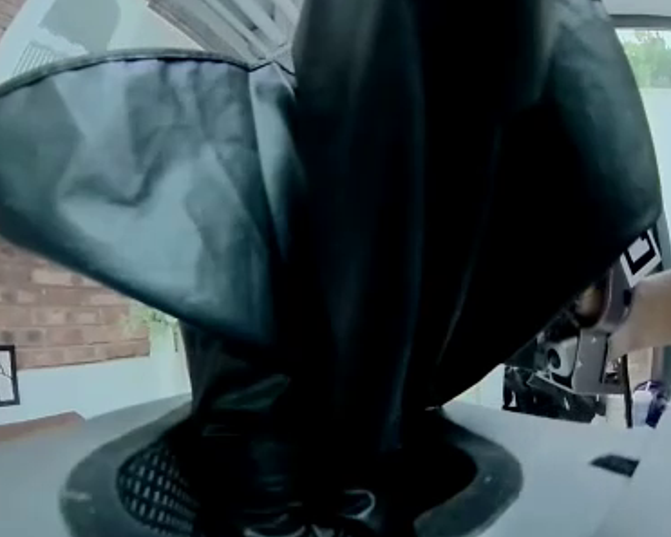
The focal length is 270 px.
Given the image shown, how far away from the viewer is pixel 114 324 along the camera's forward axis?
72.1cm

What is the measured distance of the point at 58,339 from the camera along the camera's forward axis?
0.544 meters

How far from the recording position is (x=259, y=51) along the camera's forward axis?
4.631ft

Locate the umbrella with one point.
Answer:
(433,161)

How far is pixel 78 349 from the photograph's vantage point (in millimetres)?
598

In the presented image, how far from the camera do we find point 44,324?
20.01 inches
